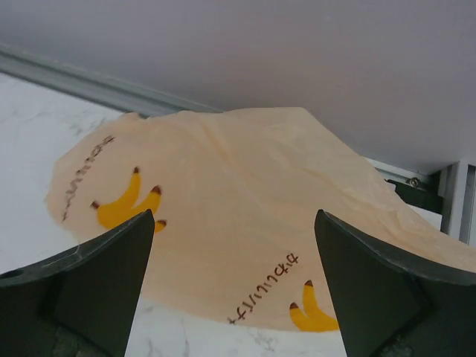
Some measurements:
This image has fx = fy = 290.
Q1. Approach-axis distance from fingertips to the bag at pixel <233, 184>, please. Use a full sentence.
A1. To be level with the bag at pixel <233, 184>, the gripper must still advance 6.2cm.

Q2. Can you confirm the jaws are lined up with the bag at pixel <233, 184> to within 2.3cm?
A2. no

